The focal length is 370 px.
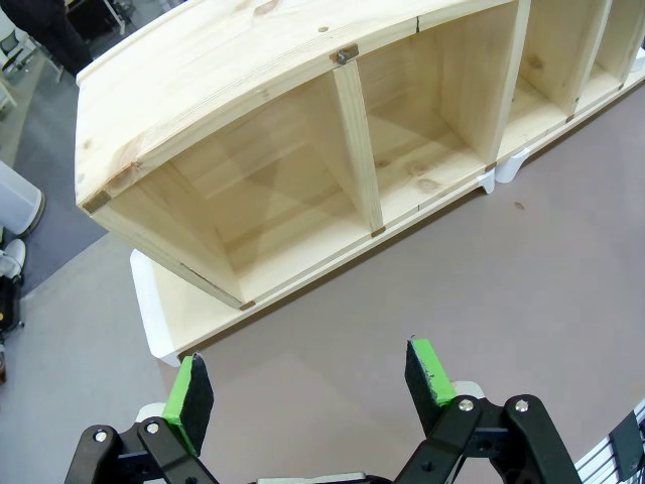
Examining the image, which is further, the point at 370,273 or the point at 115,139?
the point at 370,273

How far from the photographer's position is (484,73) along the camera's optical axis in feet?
1.13

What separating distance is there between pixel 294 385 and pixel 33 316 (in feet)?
5.49

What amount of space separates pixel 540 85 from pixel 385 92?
0.26 m

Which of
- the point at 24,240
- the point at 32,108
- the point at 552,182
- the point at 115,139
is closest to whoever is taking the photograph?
the point at 115,139

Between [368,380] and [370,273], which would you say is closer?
[368,380]

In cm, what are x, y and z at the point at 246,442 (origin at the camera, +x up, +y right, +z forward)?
(-26.9, -10.5, 44.9)

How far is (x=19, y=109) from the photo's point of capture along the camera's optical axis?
2448 mm

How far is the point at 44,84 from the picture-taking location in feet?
8.16

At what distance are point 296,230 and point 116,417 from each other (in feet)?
3.81

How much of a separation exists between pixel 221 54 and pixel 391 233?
0.31 m

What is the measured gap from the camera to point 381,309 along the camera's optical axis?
1.583 ft

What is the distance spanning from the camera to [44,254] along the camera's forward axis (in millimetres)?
1524

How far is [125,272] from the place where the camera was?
1.34 metres

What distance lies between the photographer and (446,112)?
0.48 meters

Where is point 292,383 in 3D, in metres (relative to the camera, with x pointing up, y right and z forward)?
(-0.184, -0.040, 0.469)

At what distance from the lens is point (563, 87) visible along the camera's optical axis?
429mm

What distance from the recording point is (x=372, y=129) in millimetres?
516

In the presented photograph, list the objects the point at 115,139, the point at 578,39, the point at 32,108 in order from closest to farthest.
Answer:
the point at 115,139 → the point at 578,39 → the point at 32,108

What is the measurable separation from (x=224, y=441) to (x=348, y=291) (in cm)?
27.9

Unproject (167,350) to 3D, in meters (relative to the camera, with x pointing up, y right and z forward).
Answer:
(-0.149, -0.224, 0.483)

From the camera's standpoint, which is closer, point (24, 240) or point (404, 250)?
point (404, 250)

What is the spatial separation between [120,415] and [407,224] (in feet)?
4.07
